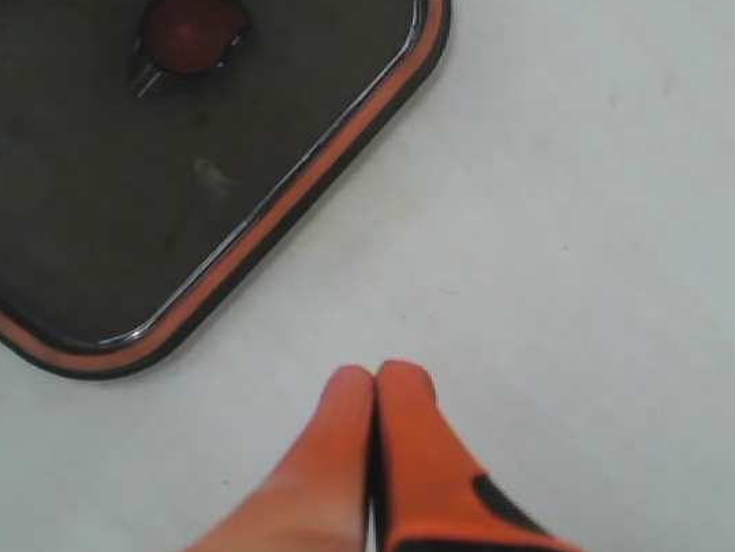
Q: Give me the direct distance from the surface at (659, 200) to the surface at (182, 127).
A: 8.2 inches.
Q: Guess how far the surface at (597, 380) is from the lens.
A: 12.0 inches.
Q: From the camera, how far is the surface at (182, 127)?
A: 10.3 inches.
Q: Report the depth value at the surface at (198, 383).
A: 10.9 inches.
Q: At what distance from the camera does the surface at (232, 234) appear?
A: 10.5 inches.
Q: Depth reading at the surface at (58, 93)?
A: 10.0 inches.
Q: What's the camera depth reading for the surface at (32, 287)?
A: 10.3 inches.
